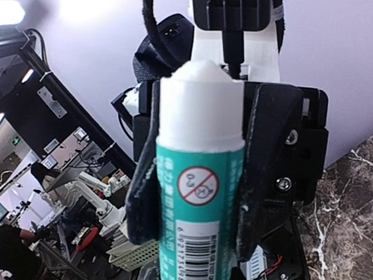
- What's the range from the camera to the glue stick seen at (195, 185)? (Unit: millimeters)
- Approximately 65 mm
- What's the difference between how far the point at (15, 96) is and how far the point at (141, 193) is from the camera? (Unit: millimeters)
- Approximately 670 mm
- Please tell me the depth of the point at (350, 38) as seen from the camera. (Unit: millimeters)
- Approximately 543 mm
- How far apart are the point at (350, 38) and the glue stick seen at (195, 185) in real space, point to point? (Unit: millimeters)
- Approximately 649 mm
